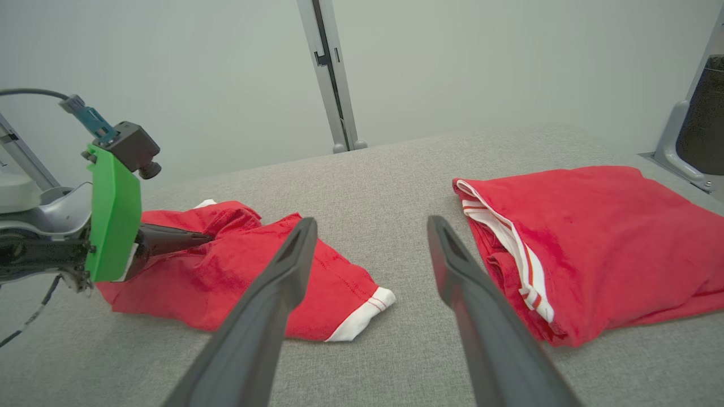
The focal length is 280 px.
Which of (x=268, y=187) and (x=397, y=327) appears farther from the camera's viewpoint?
(x=268, y=187)

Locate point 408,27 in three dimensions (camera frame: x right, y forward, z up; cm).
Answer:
(12.0, 70.9, 44.8)

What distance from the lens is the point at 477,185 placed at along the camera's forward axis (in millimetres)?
295

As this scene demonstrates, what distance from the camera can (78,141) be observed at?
0.85 metres

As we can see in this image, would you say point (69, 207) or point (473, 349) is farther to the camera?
point (69, 207)

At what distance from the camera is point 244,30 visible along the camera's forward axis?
711mm

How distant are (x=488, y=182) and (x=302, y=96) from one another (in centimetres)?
65.2

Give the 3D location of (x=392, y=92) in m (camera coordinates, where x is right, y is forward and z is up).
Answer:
(0.089, 0.800, 0.314)

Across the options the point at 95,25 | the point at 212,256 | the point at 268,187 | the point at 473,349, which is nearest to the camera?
the point at 473,349

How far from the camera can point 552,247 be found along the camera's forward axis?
0.747 feet

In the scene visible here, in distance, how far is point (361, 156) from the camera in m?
0.49

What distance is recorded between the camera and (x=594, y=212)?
24.6 cm

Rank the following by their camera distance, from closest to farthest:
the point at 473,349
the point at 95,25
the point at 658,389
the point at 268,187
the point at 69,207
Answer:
1. the point at 473,349
2. the point at 658,389
3. the point at 69,207
4. the point at 268,187
5. the point at 95,25

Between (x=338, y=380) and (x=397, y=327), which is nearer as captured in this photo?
(x=338, y=380)

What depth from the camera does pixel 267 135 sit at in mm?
867

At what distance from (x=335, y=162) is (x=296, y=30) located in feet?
1.51

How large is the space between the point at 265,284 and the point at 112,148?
0.21 metres

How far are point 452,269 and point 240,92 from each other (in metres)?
0.87

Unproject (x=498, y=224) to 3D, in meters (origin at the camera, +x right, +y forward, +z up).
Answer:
(0.129, 0.263, -0.021)

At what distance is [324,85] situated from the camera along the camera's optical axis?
0.79 m

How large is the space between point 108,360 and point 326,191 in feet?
0.93

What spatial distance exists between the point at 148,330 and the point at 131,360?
0.03 metres

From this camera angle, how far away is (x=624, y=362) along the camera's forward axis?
18.0 cm
